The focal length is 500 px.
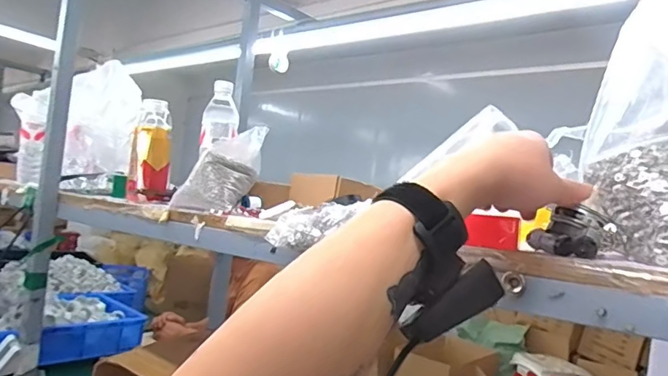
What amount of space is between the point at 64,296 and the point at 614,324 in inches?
73.95

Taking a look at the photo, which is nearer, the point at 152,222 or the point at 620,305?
the point at 620,305

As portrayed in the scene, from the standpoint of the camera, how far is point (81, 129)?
1247mm

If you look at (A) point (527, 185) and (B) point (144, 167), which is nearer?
(A) point (527, 185)

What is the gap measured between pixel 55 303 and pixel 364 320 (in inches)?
67.75

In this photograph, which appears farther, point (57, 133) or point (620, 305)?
point (57, 133)

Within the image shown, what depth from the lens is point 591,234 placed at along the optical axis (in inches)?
15.96

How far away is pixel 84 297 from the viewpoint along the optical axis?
6.071ft

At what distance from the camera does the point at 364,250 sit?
28.6 centimetres

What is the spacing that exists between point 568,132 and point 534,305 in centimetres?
15.9

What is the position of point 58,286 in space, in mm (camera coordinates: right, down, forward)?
(-1040, 370, 1902)

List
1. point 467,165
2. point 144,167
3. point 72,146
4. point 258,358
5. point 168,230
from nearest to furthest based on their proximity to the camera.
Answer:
point 258,358
point 467,165
point 168,230
point 144,167
point 72,146

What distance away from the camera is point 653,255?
391 mm

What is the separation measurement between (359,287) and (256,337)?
0.062m

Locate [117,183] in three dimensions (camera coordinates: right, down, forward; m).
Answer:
(-0.444, -0.008, 1.031)

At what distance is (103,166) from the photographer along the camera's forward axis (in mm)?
1247

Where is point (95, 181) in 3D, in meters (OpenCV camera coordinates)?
(-0.498, -0.014, 1.054)

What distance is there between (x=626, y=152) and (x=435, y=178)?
8.98 inches

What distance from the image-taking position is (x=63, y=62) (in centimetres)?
99.5

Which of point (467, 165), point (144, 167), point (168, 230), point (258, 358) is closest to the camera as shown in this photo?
point (258, 358)

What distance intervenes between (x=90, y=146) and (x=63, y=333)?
626mm

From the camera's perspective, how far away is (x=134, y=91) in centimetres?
153.6

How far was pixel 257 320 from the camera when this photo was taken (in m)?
0.248
